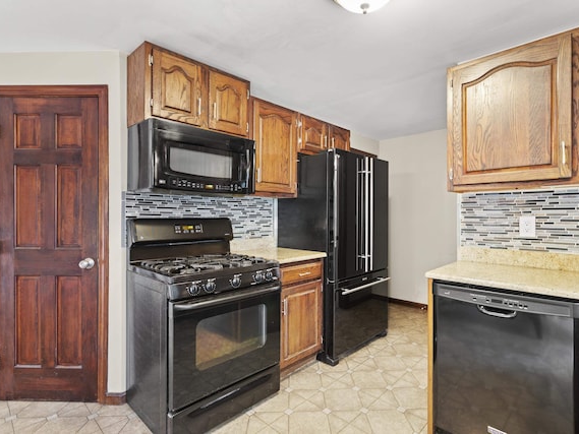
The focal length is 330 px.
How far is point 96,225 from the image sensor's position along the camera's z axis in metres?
2.21

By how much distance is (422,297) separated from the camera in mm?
4134

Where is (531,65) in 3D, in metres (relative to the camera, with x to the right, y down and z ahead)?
(1.32, -0.83, 1.76)

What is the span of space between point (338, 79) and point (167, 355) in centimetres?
219

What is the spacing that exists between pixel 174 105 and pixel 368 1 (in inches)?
50.4

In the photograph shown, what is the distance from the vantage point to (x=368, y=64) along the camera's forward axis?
224 centimetres

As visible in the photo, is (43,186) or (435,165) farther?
(435,165)

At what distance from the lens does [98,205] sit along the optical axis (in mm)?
2202

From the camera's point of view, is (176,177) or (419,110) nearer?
(176,177)

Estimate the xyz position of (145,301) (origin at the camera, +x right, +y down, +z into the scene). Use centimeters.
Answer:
(-86, 50, 197)

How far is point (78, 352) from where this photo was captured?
7.25 feet

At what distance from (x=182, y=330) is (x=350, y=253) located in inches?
61.0

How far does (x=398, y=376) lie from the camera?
2.50 metres

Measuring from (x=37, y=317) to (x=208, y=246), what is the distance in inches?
46.4

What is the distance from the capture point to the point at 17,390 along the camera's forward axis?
7.24 ft

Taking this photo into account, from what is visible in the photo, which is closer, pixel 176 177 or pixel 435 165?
pixel 176 177

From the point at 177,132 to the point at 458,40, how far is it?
5.79 feet

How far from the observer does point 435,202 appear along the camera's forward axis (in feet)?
13.3

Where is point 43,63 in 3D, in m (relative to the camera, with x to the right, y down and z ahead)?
(-1.59, -1.00, 2.17)

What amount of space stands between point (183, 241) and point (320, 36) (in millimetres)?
1627

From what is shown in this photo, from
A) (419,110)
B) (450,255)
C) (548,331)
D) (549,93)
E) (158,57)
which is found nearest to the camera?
(548,331)

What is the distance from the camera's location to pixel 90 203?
2211 millimetres

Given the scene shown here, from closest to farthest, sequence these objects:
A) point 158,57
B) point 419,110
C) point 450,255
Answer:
point 158,57, point 419,110, point 450,255
